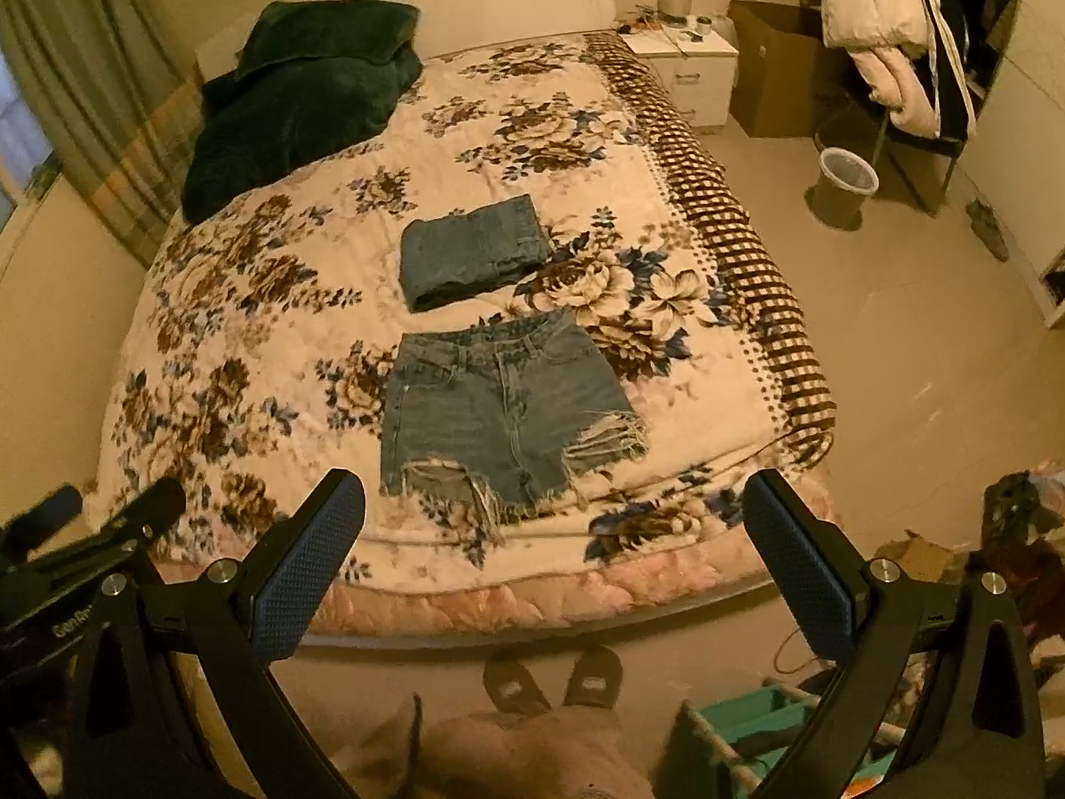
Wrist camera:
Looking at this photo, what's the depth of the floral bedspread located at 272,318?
~89.7 centimeters
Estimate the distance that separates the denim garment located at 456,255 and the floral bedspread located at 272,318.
~46.8 centimeters
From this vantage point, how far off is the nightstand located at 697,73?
~156.2 centimeters
